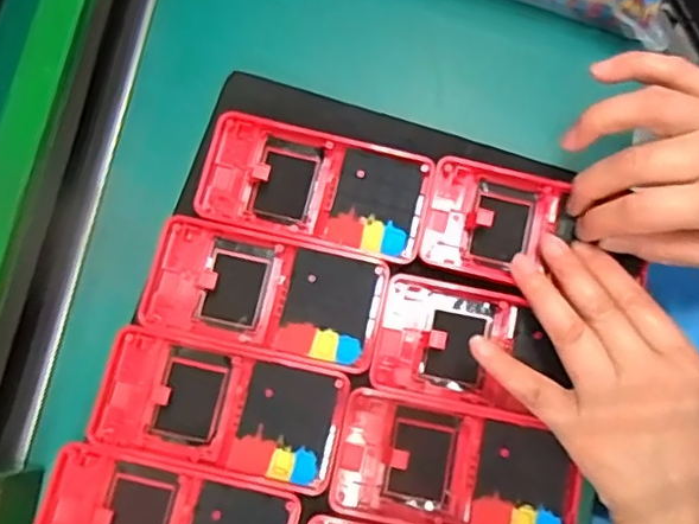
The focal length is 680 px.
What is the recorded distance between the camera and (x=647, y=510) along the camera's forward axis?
311 millimetres

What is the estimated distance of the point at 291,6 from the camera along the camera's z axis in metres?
0.436

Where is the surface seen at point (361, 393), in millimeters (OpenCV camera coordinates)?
(6, 67, 351)

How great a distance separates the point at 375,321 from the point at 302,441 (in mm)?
72

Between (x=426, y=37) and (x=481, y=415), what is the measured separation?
0.235 metres

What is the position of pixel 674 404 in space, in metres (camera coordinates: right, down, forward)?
(0.151, 0.066, 0.311)

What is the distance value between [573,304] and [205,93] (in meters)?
0.268

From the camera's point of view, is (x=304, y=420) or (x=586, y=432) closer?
(x=586, y=432)

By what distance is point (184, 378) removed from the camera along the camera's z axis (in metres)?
0.362

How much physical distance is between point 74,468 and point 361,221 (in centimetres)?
19.2

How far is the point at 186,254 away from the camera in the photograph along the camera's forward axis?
373 millimetres

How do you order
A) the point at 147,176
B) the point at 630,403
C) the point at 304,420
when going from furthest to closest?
the point at 147,176 → the point at 304,420 → the point at 630,403

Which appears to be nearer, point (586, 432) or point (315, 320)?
point (586, 432)

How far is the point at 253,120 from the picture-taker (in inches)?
14.94

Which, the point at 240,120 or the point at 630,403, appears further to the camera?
the point at 240,120

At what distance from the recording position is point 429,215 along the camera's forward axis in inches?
14.81

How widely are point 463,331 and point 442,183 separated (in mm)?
84

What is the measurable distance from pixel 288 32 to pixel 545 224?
20.4 centimetres

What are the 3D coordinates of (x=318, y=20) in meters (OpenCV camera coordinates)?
(-0.020, -0.154, 0.435)

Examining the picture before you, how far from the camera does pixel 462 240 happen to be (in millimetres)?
374

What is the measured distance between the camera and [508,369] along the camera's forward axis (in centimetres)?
32.4

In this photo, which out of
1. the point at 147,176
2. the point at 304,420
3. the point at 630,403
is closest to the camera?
the point at 630,403

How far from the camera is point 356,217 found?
0.372 m
